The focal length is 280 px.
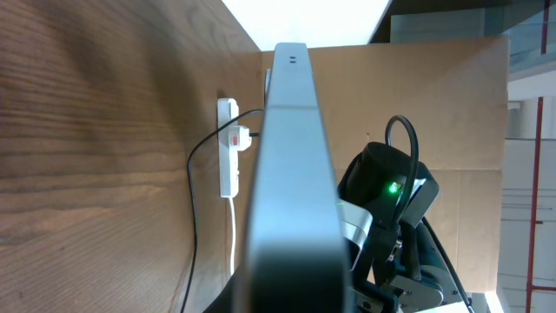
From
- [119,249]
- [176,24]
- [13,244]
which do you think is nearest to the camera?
[13,244]

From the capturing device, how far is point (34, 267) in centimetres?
20.5

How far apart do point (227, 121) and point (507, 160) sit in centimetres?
324.6

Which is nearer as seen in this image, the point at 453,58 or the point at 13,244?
the point at 13,244

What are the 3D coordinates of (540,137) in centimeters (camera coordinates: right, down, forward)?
(252.9, -18.5, 271.4)

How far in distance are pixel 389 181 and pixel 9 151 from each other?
0.282 meters

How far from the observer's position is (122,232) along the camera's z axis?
0.977 ft

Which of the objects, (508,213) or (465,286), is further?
(508,213)

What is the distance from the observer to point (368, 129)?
93.6 centimetres

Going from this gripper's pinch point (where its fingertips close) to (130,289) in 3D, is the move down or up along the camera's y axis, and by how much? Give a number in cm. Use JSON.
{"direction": "down", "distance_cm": 11.3}

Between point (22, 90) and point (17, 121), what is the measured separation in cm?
2.2

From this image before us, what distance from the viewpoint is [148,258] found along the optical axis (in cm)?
34.1

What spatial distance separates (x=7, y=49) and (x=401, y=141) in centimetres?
93.3

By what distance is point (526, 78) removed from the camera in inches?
82.82

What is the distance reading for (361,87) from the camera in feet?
3.061

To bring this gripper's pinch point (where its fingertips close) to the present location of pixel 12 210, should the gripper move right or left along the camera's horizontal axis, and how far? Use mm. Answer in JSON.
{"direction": "left", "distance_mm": 182}

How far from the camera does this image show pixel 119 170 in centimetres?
29.3

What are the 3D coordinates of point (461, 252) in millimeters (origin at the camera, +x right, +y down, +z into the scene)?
(593, 313, 914)

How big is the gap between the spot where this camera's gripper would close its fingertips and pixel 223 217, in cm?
53.3

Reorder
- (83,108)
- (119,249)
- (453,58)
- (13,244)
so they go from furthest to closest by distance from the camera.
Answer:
1. (453,58)
2. (119,249)
3. (83,108)
4. (13,244)

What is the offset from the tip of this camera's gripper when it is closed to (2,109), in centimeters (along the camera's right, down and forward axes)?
(-18.3, -6.5, 9.0)

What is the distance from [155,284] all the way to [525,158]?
3521 mm

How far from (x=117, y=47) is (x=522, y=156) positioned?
3557 millimetres

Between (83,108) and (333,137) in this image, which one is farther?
(333,137)

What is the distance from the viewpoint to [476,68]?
870 mm

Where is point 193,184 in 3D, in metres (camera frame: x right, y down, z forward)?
(-0.143, 0.046, 0.463)

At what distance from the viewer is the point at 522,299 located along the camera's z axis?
9.179 feet
